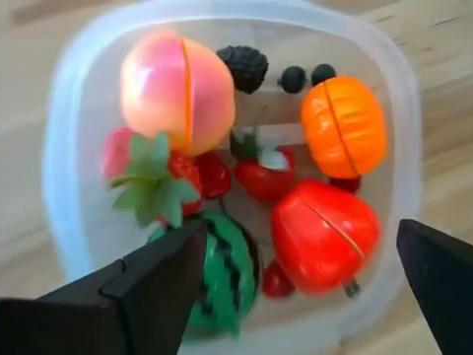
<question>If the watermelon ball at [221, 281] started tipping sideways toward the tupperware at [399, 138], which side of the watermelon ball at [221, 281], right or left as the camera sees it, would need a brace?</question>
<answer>right</answer>
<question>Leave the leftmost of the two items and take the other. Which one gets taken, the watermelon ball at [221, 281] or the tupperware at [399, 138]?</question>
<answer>the tupperware</answer>
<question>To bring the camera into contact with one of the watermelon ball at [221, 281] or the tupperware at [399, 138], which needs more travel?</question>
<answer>the tupperware</answer>
